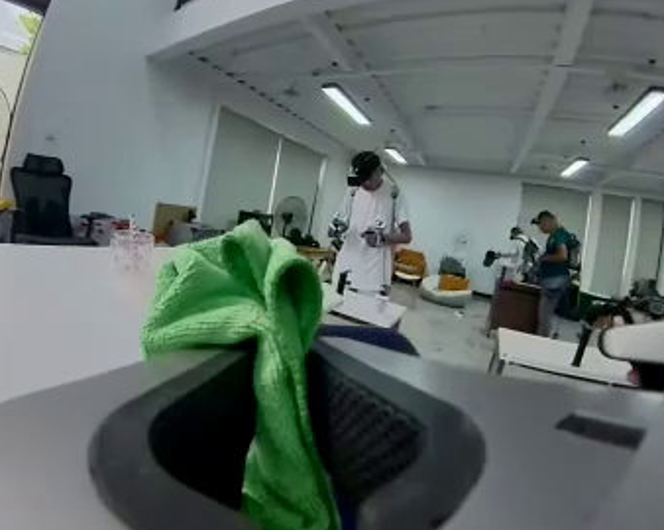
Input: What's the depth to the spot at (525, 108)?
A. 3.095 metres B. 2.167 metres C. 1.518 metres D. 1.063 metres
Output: A
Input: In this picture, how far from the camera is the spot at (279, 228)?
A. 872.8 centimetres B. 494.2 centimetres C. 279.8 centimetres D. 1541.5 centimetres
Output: B
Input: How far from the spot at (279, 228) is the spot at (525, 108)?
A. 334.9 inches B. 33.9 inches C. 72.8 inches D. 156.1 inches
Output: D
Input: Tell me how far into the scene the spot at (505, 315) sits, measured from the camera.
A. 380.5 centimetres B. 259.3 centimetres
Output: A
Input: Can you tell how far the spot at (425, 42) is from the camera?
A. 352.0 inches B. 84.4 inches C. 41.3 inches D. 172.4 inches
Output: B
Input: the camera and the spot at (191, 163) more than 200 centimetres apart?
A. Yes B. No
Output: A
